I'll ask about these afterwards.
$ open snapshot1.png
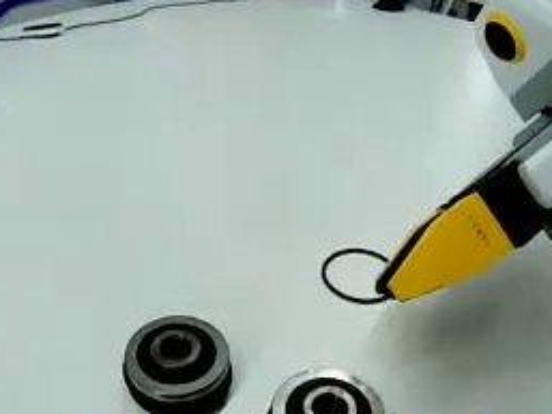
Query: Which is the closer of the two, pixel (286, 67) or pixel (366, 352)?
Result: pixel (366, 352)
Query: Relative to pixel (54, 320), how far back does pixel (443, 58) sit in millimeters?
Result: 579 millimeters
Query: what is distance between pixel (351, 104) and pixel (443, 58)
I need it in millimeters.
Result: 404 millimeters
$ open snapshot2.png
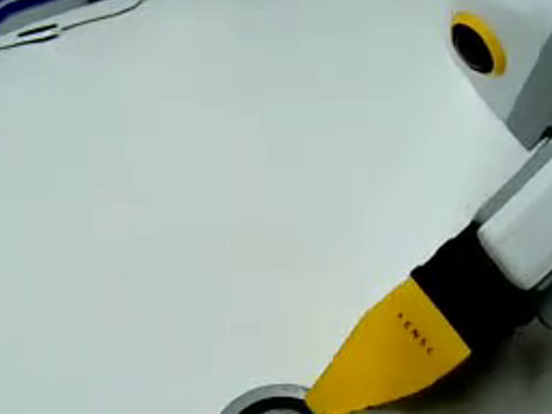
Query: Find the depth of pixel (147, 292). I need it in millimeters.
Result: 198 millimeters
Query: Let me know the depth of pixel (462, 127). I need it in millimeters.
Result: 328 millimeters
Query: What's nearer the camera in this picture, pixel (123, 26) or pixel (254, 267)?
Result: pixel (254, 267)
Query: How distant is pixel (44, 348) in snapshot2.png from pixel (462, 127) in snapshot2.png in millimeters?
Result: 315 millimeters
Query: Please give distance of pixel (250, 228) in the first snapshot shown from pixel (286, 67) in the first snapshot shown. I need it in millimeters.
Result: 385 millimeters
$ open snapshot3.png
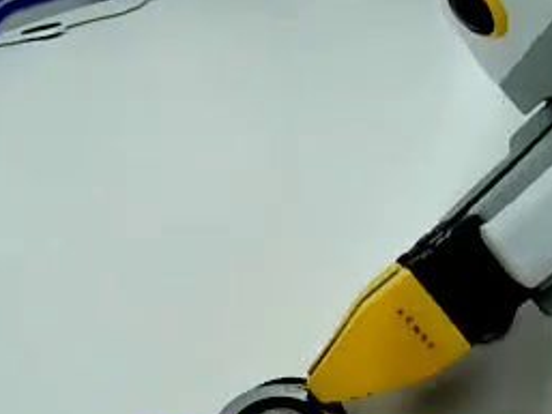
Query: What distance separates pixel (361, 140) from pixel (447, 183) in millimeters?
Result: 75 millimeters
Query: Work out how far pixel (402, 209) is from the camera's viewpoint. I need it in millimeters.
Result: 247 millimeters
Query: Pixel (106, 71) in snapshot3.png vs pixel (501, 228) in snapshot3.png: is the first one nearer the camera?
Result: nope
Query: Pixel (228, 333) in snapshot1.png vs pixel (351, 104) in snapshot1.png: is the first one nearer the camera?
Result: yep
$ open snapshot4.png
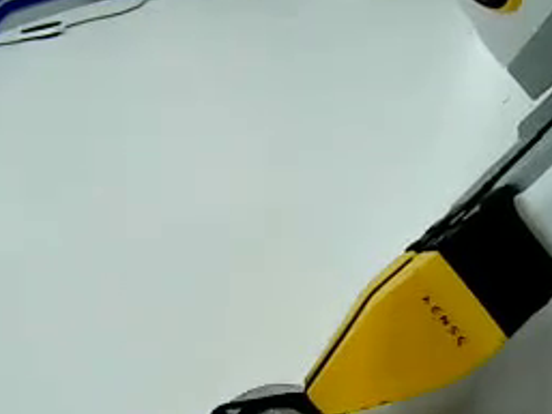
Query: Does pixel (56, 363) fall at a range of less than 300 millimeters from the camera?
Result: yep
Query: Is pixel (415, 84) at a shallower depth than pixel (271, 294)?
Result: nope
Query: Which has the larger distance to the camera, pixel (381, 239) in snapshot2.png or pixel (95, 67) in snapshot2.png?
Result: pixel (95, 67) in snapshot2.png
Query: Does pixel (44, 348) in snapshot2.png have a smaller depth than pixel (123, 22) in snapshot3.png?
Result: yep
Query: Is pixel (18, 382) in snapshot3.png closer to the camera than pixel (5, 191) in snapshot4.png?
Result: yep
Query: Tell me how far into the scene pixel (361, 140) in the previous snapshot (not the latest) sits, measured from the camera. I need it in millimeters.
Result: 319 millimeters
